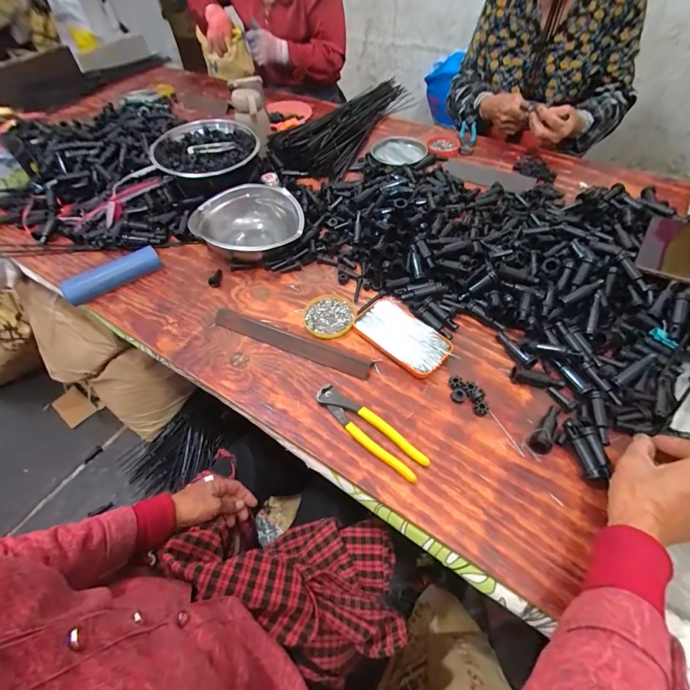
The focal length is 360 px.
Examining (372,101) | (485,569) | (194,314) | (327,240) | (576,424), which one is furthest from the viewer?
(372,101)

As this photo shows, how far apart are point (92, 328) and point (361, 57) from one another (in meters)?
1.795

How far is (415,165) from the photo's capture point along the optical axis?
84.7cm

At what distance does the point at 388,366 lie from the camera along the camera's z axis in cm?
52.4

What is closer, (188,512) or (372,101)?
(188,512)

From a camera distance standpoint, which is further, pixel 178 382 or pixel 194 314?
pixel 178 382

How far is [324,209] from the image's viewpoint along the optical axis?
724mm

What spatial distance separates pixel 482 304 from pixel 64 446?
1480 millimetres

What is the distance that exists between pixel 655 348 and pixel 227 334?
24.74 inches

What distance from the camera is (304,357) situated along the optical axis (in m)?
0.539

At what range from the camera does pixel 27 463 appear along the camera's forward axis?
49.08 inches

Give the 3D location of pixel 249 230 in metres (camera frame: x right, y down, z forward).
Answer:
(-0.199, -0.239, 0.743)

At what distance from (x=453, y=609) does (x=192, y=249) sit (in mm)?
1042

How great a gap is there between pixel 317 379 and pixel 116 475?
1.050 m

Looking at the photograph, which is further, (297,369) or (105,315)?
(105,315)

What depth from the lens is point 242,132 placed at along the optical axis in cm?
81.6

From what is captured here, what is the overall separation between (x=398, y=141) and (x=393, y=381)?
2.304ft

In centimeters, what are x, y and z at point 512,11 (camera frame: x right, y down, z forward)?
(44.6, -88.9, 95.0)

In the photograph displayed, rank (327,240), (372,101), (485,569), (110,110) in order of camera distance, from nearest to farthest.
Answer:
1. (485,569)
2. (327,240)
3. (110,110)
4. (372,101)

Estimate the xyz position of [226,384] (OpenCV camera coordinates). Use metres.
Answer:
(-0.173, 0.058, 0.520)

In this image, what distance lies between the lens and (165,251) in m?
0.698

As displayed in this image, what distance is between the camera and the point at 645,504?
1.101 feet

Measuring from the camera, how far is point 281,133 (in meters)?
0.936
